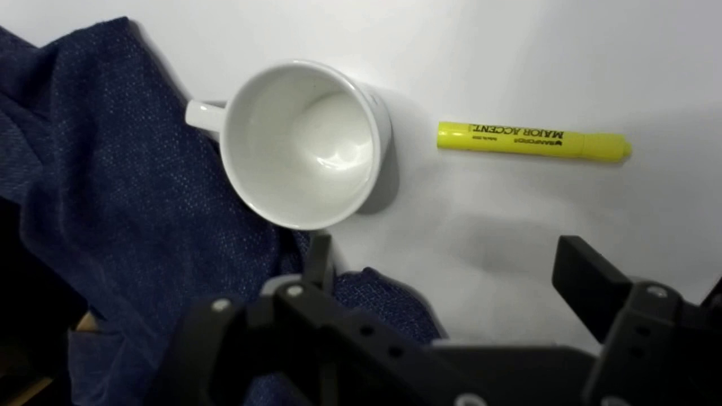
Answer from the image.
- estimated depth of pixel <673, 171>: 26.8 centimeters
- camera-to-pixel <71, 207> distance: 32.8 centimeters
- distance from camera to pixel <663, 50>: 25.2 centimeters
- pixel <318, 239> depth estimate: 14.9 centimeters
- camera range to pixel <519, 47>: 26.9 centimeters
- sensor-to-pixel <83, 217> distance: 33.4 centimeters
